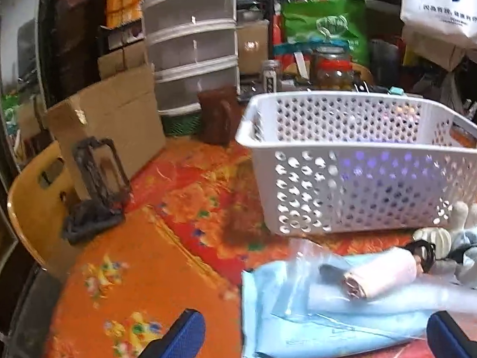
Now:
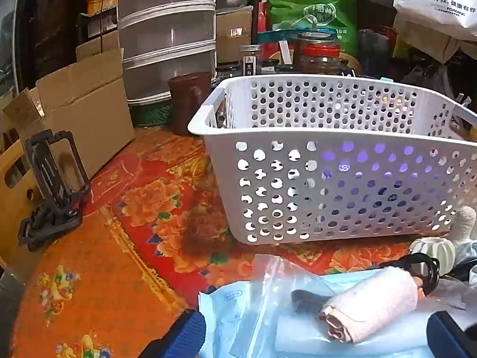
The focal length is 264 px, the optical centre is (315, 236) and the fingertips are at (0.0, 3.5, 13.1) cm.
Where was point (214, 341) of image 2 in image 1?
[256, 307]
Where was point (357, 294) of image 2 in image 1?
[369, 262]
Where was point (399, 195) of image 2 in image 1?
[403, 193]
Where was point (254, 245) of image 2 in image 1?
[286, 236]
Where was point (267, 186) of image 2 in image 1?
[298, 187]
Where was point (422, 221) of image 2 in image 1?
[424, 215]
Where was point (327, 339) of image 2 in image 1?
[347, 298]
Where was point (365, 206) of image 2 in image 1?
[376, 202]
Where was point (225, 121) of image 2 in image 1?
[258, 134]
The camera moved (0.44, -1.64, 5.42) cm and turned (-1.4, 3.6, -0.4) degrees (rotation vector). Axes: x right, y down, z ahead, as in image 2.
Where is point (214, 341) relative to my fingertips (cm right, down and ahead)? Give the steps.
In image 1: (256, 307)
Lens distortion: too large to triangulate
Depth by eye ~ 15.6 cm
Right of the camera ~ -6.7 cm
Down from the camera ~ 7.0 cm
From the fingertips = (right, down, depth) - fingertips = (-6.7, 7.0, 15.6) - (0.0, 3.5, 13.1) = (-6.7, 3.5, 2.5) cm
If I closed now, would that point be between the fingertips? no
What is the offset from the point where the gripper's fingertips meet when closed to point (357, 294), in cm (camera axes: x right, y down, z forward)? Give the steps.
In image 1: (369, 262)
Lens distortion: small
Corrected for the turn = (369, 262) rotated by (1.4, -3.6, 0.4) degrees = (352, 256)
Shift in y = 256 - 294 = -38 px
Pixels from centre = 256 - 236 = 20 px
Depth = (focal length * move down - pixels from centre * move ahead) / shift = (264 * (-1.64) - 20 * 5.42) / (-38) = (-432.96 - 108.4) / (-38) = -541.36 / (-38) = 14.2 cm
Right of the camera = (x - centre x) * depth / focal length = (357 - 315) * 14.2 / 264 = 2.3 cm
Down from the camera = (y - centre y) * depth / focal length = (294 - 236) * 14.2 / 264 = 3.1 cm
From the fingertips = (right, down, depth) - fingertips = (2.3, 3.1, 14.2) - (0.0, 3.5, 13.1) = (2.3, -0.4, 1.1) cm
If I closed now, would that point be between the fingertips? maybe
